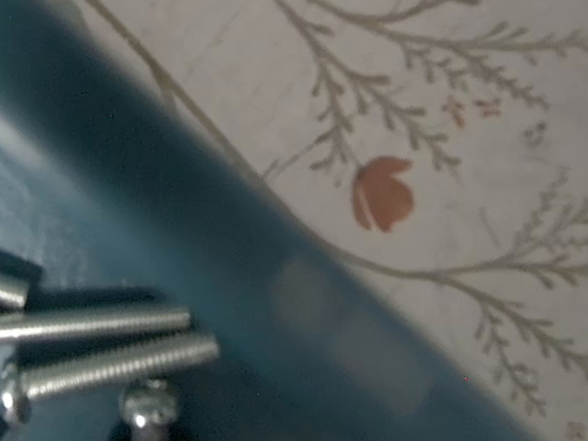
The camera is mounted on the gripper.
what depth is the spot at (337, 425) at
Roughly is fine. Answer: 11 cm.
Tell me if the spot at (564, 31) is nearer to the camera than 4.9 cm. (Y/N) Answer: N.
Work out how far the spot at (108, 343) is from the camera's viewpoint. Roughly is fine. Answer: 9 cm.
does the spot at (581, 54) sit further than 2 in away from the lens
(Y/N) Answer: Y.
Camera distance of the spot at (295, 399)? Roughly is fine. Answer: 10 cm.
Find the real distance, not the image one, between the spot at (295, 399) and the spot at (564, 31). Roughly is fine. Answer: 7 cm.
